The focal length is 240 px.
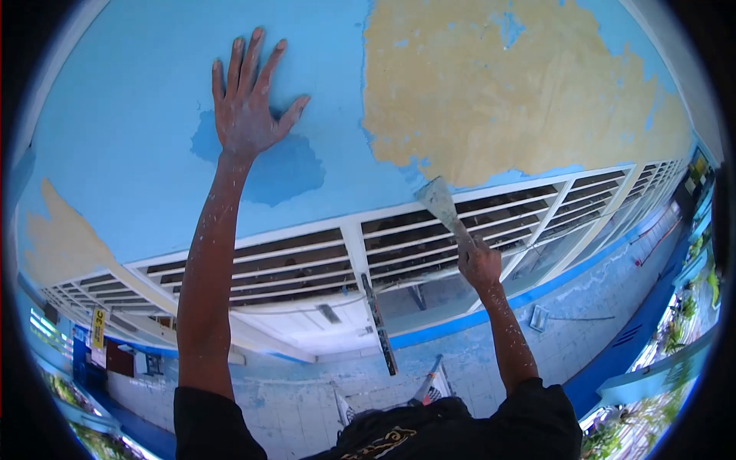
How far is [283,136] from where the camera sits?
0.991ft

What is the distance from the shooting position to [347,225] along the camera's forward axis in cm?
54.5

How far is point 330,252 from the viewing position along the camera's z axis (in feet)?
2.239

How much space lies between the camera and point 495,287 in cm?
43.5

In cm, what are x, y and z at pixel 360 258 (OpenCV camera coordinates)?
(-3.0, 10.2, 67.2)

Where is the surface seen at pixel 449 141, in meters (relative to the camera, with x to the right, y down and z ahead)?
(0.145, -0.151, 0.401)

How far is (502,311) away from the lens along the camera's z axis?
0.401 meters

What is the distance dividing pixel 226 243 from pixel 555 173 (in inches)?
32.79

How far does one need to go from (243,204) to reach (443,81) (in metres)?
0.429

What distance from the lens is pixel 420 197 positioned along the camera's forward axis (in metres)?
0.495

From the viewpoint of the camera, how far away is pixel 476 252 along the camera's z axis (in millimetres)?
438

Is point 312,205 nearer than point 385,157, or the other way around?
point 385,157

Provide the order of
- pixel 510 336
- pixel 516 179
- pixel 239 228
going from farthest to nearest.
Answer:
pixel 516 179
pixel 239 228
pixel 510 336

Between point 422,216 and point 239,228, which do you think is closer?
point 239,228

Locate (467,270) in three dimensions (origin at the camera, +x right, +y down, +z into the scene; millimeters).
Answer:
(201, 100, 458)

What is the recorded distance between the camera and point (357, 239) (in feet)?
1.974

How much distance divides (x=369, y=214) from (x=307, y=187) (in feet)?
0.538

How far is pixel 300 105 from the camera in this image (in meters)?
0.282

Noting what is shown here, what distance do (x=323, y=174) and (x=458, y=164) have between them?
26.9cm

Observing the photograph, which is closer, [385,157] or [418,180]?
[385,157]

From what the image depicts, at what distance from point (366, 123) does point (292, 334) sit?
1844 mm

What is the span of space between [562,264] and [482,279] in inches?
75.93

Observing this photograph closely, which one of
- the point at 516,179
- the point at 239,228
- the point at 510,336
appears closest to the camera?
the point at 510,336
